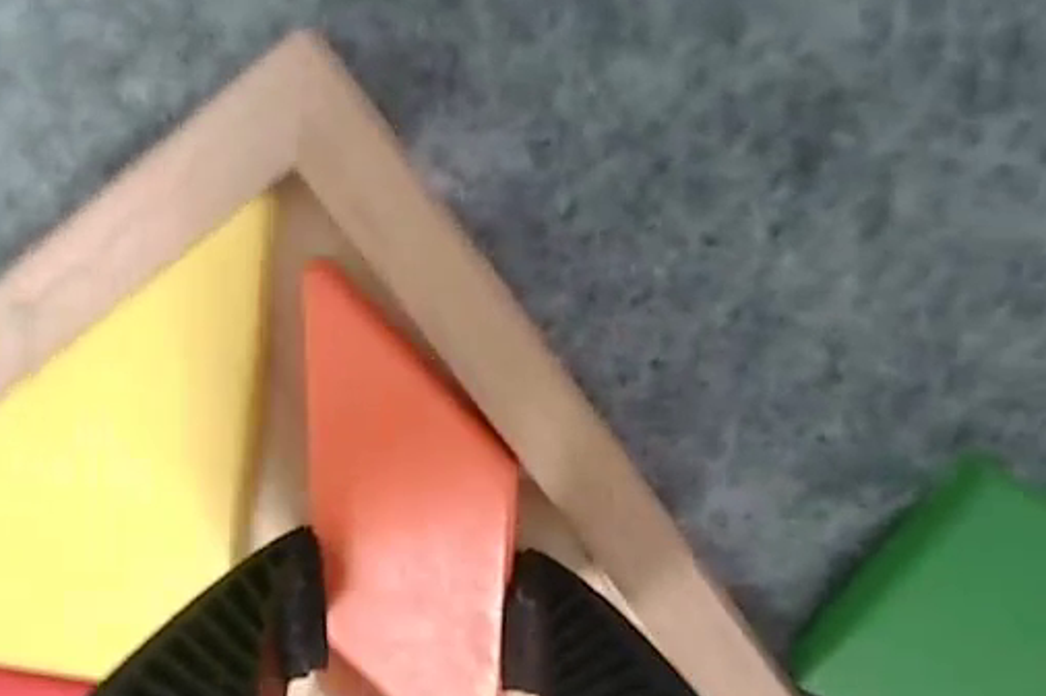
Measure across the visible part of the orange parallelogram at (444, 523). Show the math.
Actual size ≈ 2.5 cm
Edges: (316, 529), (514, 521)
Size in the image = √((514 - 316)² + (529 - 521)²) = 198 px
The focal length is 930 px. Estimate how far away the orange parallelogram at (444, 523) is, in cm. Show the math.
Distance from the camera = focal length · actual size / size in the image = 930 · 2.5 / 198 = 11.7 cm
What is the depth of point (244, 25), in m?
0.103
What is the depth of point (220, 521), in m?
0.118
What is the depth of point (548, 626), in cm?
10.7
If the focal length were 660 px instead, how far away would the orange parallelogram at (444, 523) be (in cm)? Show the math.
Distance from the camera = focal length · actual size / size in the image = 660 · 2.5 / 198 = 8.3 cm
